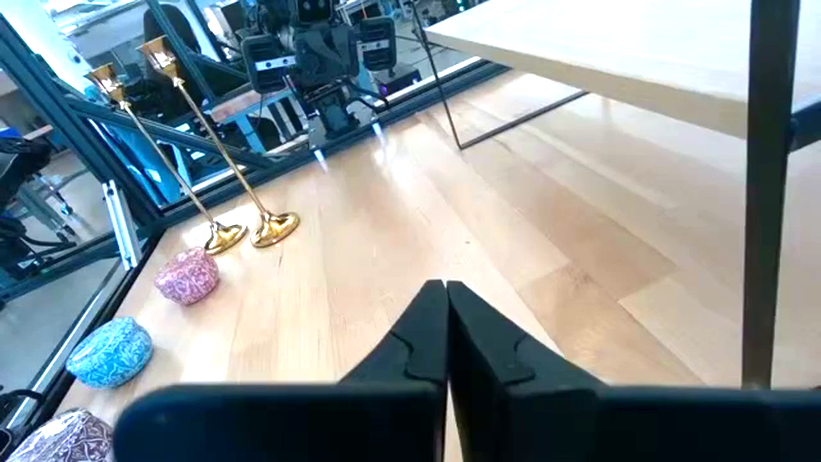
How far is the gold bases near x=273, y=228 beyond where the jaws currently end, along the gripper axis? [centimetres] 38.9
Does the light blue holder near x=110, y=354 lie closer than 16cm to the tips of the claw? no
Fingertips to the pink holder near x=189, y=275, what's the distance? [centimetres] 41.5
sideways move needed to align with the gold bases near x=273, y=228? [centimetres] left: 17.9
